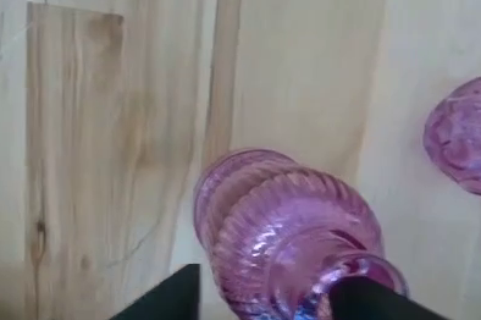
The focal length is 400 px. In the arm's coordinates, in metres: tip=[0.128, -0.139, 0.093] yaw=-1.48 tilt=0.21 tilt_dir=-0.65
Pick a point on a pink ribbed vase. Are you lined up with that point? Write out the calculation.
Pink ribbed vase: pixel (287, 246)
Spot straight below the gripper: (270, 282)
Gap right in the image ≈ 0.004 m
Gap up in the image ≈ 0.011 m
Image right, in the arm's axes = (cos(yaw), sin(yaw)) = (cos(-1.48), sin(-1.48)) = (0.091, -0.996)
Image up, in the arm's axes = (-sin(yaw), cos(yaw)) = (0.996, 0.091)
Move = gap right × image right + gap up × image up = 0.004 × (0.091, -0.996) + 0.011 × (0.996, 0.091) = (0.011, -0.003) m
Target = tip + move = (0.128, -0.139) + (0.011, -0.003) = (0.139, -0.142) m
Distance to move = √(0.011² + (-0.003)²) = 0.011 m
Lined up (within 0.02 m)? 0.011 < 0.02, so yes
